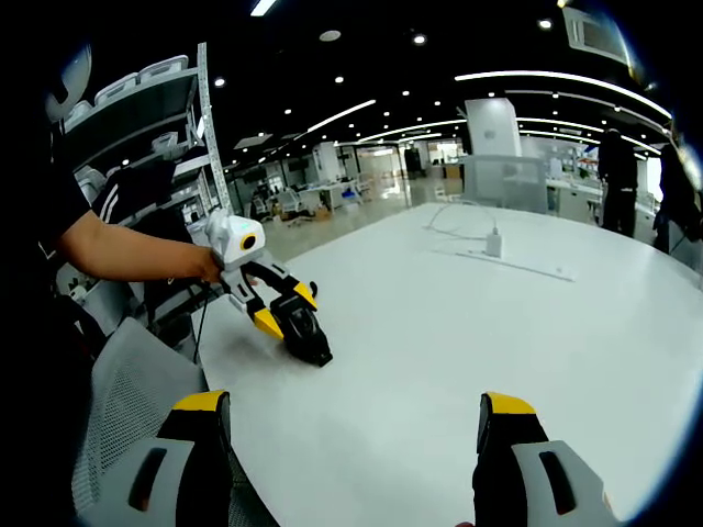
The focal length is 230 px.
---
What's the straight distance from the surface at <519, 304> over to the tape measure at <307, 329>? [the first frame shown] approximately 0.3 meters
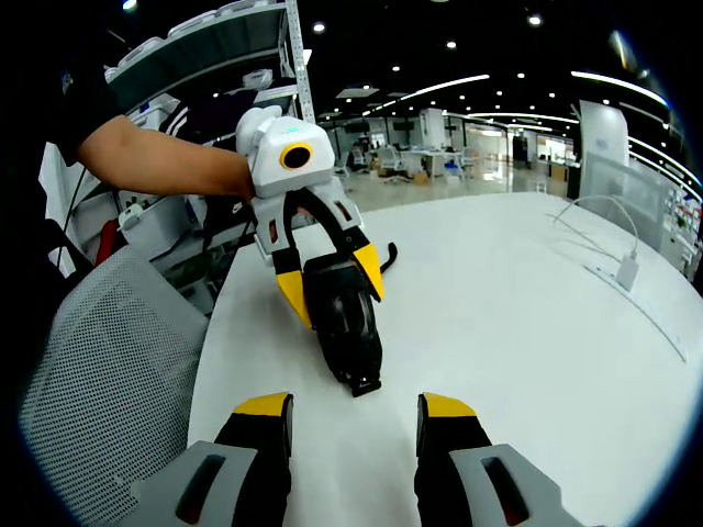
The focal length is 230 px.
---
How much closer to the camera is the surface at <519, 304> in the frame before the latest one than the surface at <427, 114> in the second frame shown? 3.6 meters
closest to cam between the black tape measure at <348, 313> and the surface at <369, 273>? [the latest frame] the black tape measure at <348, 313>
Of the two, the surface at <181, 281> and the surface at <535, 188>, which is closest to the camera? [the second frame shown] the surface at <181, 281>
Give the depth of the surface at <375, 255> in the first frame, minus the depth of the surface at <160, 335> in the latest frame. 0.4 meters
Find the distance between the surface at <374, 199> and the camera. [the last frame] approximately 3.4 meters
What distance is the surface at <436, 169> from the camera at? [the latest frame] approximately 3.8 meters
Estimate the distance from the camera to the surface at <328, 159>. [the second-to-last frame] approximately 4.7 meters
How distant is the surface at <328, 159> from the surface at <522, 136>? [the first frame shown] approximately 4.8 meters
